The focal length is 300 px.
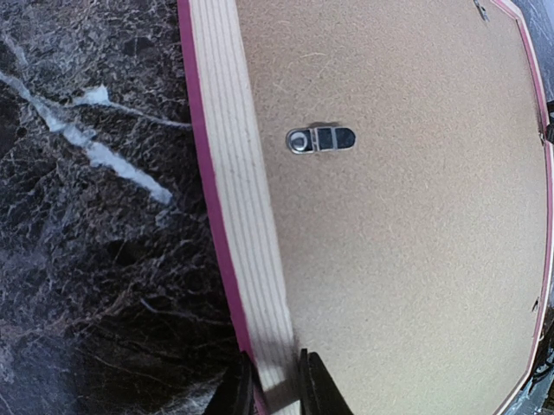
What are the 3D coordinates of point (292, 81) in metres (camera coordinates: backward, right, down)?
(-0.093, 0.008, -0.043)

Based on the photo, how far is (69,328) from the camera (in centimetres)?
7.7

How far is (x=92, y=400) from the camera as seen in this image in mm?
79

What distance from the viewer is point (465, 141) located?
0.13 meters

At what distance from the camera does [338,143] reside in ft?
0.33

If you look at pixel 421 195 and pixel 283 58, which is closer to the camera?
pixel 283 58

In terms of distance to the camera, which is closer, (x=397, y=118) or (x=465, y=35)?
(x=397, y=118)

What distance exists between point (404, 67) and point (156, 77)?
0.10 m

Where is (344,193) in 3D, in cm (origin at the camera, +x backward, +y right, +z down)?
(-10.2, 2.6, -0.5)

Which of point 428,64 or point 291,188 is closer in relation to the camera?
point 291,188

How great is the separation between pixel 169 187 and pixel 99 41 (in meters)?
0.06

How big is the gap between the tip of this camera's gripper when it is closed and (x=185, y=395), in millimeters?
37

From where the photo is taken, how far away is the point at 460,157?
5.12 inches

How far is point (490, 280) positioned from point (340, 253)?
0.13 metres

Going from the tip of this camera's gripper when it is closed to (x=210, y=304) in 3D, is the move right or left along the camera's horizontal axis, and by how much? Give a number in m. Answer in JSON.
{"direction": "left", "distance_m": 0.022}

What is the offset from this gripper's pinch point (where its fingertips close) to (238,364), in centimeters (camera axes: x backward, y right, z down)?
(1.5, -1.1, -0.9)

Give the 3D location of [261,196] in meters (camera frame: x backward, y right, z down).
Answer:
(-0.083, -0.002, -0.003)

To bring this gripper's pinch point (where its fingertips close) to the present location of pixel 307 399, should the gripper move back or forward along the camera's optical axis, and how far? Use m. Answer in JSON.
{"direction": "back", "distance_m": 0.028}

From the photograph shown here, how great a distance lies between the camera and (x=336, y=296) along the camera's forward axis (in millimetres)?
103

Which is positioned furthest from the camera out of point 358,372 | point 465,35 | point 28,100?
point 465,35

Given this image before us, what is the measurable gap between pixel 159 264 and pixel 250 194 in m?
0.04

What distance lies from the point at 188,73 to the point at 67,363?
0.10 m

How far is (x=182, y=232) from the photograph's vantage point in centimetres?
9.1

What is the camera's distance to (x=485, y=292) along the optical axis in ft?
0.49

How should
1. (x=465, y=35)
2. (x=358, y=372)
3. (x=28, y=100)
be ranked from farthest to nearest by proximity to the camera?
(x=465, y=35) → (x=358, y=372) → (x=28, y=100)

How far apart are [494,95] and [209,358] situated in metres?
0.23

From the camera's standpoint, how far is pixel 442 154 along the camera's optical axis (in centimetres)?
12.4
